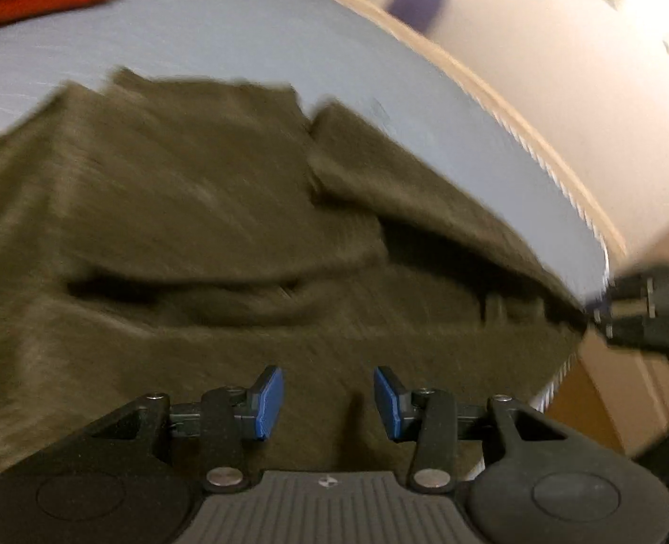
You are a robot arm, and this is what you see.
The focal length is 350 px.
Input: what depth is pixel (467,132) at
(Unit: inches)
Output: 22.2in
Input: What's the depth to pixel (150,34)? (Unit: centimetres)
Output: 38.4cm
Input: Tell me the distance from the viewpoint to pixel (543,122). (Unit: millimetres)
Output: 1022mm
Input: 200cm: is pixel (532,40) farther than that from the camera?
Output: no
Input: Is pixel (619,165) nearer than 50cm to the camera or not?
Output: no
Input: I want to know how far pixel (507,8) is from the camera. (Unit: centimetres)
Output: 92.6cm
